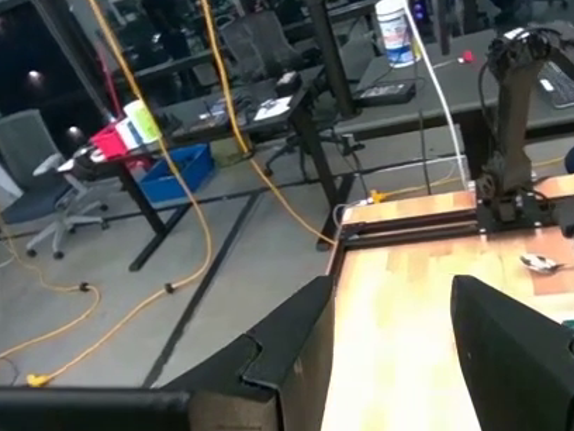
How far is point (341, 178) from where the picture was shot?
306.3 cm

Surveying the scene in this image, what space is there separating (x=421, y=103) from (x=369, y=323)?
2.200 feet

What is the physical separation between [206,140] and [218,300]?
886mm

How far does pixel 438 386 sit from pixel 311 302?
0.680 m

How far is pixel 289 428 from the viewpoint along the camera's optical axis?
6.4 centimetres

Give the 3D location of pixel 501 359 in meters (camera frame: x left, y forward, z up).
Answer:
(-0.037, 0.074, -0.025)

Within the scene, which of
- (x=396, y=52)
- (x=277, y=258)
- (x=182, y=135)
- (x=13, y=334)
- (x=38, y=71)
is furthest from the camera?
(x=38, y=71)

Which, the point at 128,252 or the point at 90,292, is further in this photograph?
the point at 128,252

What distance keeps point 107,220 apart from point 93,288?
3.249ft

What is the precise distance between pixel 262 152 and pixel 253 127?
1644mm

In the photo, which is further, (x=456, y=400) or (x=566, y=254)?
(x=566, y=254)

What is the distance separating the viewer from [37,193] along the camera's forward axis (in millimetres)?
4125

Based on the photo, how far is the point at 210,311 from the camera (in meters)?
2.557

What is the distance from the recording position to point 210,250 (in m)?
3.086

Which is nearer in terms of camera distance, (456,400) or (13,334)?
(456,400)

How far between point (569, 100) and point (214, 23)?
123.05 inches

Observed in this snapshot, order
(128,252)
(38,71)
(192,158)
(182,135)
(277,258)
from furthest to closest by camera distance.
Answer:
(38,71) > (192,158) > (128,252) > (277,258) > (182,135)

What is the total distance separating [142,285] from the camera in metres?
3.052

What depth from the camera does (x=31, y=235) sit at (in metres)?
4.428

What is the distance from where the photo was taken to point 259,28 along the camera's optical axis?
339.8cm

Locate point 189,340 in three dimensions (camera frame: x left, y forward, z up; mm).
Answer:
(496, 2421, -643)

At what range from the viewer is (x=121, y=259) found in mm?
3445

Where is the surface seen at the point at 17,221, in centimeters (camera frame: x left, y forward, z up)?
(229.2, 418.1, -5.5)
